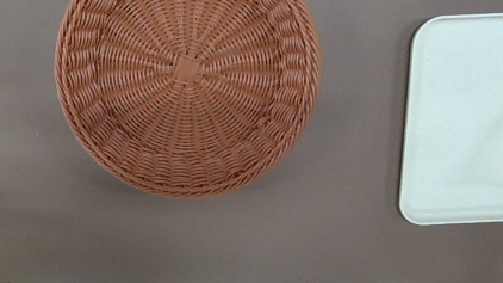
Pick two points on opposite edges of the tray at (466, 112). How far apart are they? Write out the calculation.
Physical size ≈ 26.7 cm
Edge pixels: (482, 14), (482, 222)
Apparent size = 222 − 14 = 208 px
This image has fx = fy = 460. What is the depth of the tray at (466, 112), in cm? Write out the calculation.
Depth = focal length × physical size ÷ apparent size = 460 × 26.7 ÷ 208 = 59.0 cm
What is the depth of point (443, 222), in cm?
60.6
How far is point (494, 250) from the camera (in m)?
0.623
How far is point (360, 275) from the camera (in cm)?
63.6
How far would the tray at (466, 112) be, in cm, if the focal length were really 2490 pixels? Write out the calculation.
Depth = focal length × physical size ÷ apparent size = 2490 × 26.7 ÷ 208 = 319.6 cm
